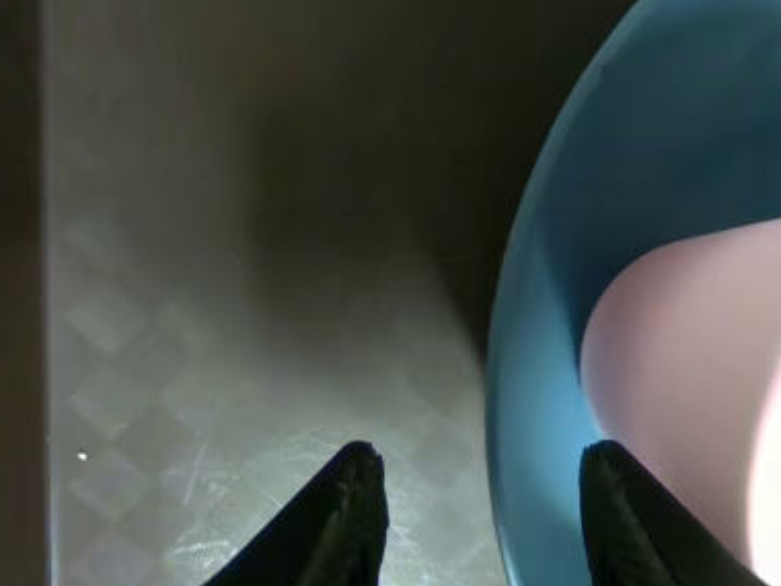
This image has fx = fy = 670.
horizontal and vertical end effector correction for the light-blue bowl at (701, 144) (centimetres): right: 5.2, then up: 2.4
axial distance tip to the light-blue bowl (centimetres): 7.6
